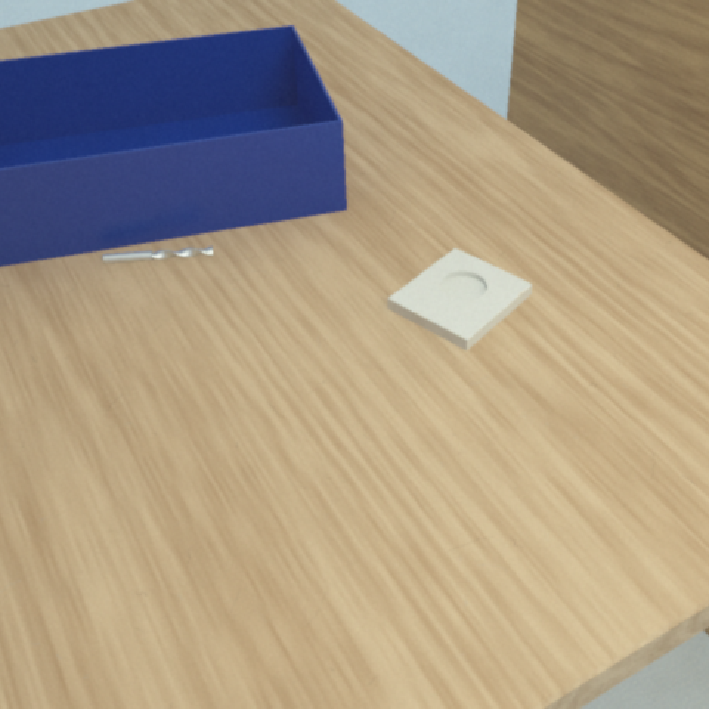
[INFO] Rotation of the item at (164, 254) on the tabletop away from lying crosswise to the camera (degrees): 5
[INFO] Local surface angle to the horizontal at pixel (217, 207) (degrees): 90
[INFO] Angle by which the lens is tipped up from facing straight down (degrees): 47
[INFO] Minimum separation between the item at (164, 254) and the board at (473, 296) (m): 0.132
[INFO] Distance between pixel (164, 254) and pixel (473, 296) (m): 0.211
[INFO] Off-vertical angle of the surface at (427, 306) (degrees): 90
